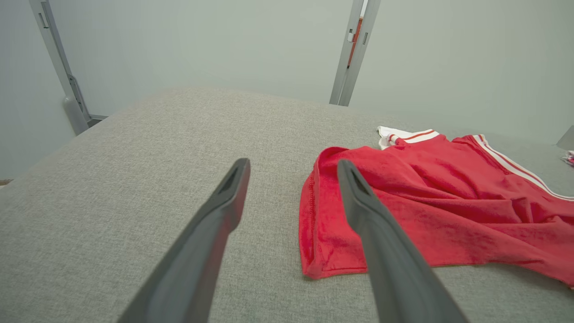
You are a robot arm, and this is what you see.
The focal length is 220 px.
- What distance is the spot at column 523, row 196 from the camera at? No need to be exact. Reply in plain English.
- In this image, the depth of the spot at column 523, row 196 is roughly 21 centimetres.
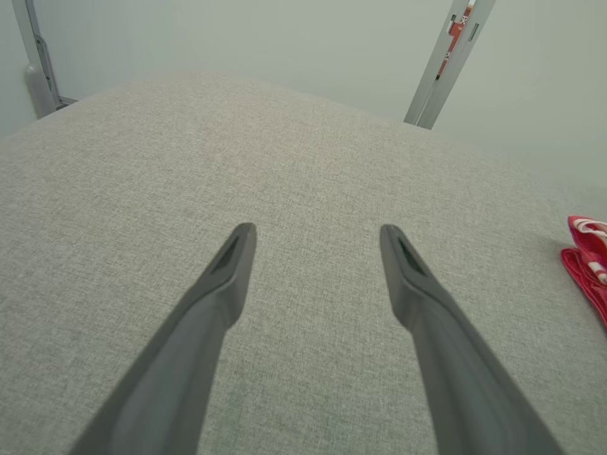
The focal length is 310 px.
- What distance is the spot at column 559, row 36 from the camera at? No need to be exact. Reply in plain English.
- In this image, the depth of the spot at column 559, row 36 is roughly 59 centimetres.
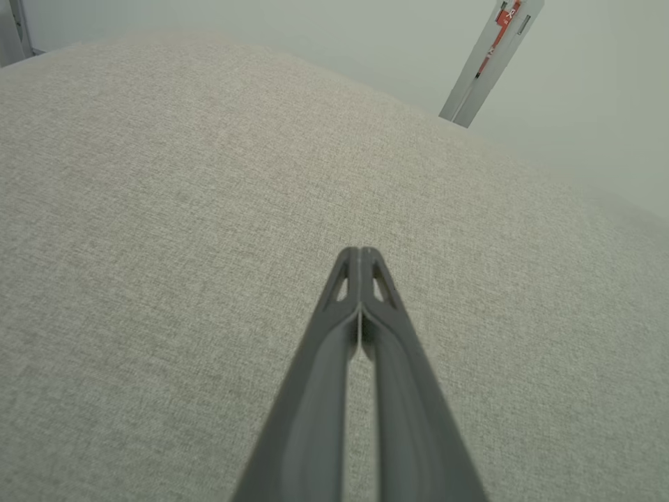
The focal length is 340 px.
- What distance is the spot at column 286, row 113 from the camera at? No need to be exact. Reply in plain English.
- In this image, the depth of the spot at column 286, row 113 is roughly 30 centimetres.
